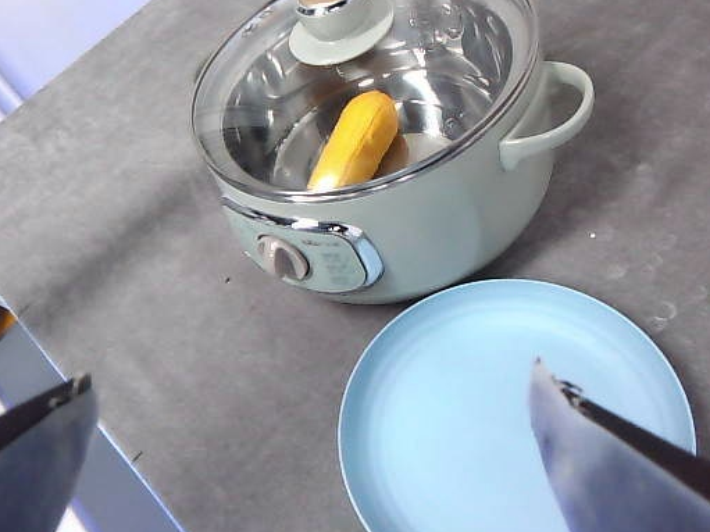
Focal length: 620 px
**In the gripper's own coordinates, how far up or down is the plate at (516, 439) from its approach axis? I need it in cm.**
down 16.2

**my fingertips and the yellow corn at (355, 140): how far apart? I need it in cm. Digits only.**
35.4

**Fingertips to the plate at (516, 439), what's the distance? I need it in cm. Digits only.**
28.7

